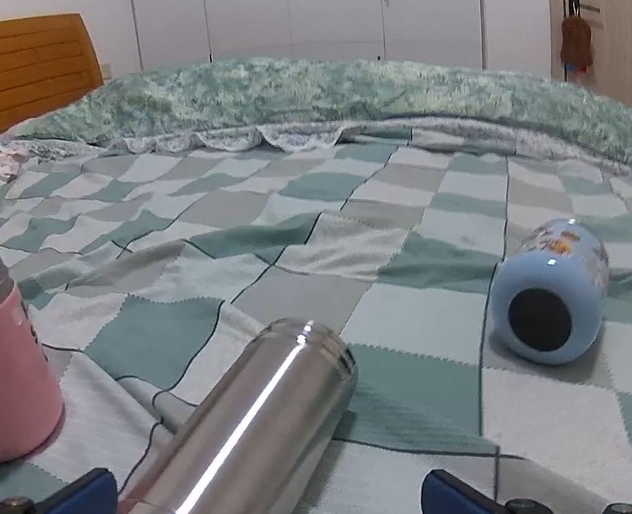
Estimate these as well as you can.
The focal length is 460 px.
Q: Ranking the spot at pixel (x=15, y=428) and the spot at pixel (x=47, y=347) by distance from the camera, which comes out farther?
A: That would be the spot at pixel (x=47, y=347).
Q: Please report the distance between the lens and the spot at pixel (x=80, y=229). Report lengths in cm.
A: It's 61.1 centimetres away.
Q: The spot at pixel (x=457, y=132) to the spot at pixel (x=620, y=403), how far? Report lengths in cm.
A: approx 69.2 centimetres
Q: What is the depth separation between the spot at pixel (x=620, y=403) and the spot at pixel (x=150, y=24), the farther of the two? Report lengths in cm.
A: It's 194.8 centimetres farther away.
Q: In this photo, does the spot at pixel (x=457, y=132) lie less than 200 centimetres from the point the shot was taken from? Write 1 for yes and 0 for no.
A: 1
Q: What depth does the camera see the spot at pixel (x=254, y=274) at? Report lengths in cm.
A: The depth is 42.3 centimetres.
